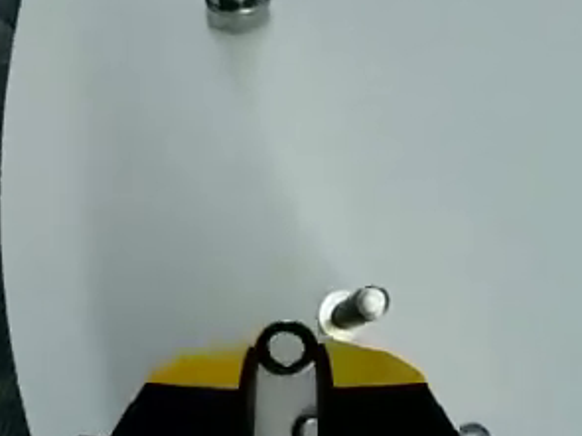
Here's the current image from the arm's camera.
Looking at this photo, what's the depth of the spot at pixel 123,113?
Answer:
The distance from the camera to the spot at pixel 123,113 is 19.7 centimetres.
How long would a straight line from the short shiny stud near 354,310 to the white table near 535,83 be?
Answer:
The distance from the short shiny stud near 354,310 to the white table near 535,83 is 19.0 centimetres.
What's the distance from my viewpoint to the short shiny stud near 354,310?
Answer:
Measured from the camera, the short shiny stud near 354,310 is 11.4 centimetres away.
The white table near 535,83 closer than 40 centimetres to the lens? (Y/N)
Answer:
Y
